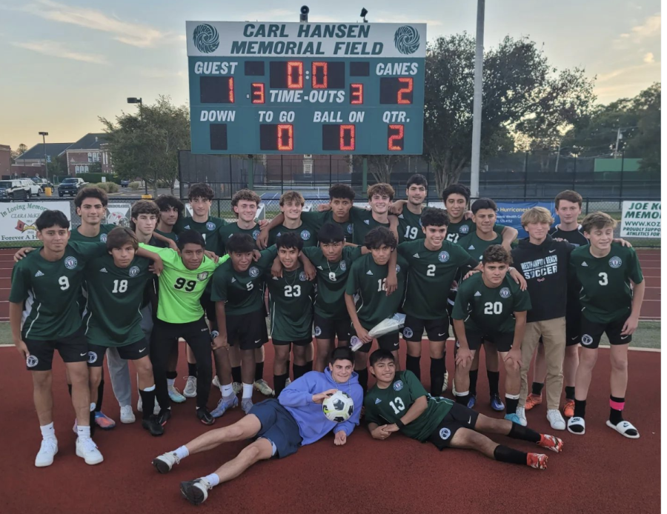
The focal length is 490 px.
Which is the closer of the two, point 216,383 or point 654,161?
point 216,383

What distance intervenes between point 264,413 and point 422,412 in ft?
4.50

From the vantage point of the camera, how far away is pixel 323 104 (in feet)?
42.0

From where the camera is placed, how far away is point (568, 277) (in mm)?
4711

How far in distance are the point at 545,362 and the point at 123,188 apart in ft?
190

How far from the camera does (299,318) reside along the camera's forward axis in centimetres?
496

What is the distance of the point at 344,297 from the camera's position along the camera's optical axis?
4.89 m

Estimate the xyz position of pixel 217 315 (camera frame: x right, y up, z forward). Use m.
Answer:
(-1.13, -0.57, 4.76)

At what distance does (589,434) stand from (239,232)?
4.01 m

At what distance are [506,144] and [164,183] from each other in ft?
74.7

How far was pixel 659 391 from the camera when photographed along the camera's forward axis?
17.9 ft

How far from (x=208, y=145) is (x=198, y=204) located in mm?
8167

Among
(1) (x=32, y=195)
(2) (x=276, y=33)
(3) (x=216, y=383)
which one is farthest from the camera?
(1) (x=32, y=195)

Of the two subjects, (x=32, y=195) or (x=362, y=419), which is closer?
(x=362, y=419)

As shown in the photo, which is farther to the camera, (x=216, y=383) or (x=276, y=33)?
(x=276, y=33)

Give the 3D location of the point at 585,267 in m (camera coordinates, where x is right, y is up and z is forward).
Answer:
(2.33, -0.10, 4.53)

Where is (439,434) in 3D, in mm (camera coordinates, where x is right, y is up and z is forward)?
(919, -1533, 4230)

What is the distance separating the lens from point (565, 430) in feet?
15.0

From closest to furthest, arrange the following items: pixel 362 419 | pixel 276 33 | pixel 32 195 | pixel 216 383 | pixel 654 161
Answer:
pixel 362 419
pixel 216 383
pixel 276 33
pixel 654 161
pixel 32 195

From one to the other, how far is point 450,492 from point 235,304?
259 centimetres

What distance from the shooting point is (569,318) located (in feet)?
16.1

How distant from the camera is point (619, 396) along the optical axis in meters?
4.54

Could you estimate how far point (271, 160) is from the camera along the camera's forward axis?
126 ft
